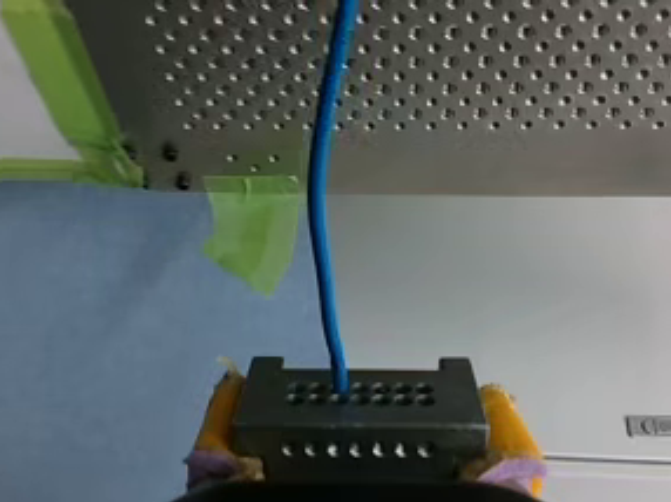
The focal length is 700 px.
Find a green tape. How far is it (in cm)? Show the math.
Position in the image: (254, 200)
Opposite edges: (253, 177), (253, 287)
Size in the image = 287 - 177 = 110 px
Physical size ≈ 8.3 cm
Distance from the camera = focal length * physical size / size in the image = 700 * 8.3 / 110 = 52.8 cm
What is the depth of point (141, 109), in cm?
46.4
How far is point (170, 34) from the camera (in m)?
0.414
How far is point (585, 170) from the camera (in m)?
0.480
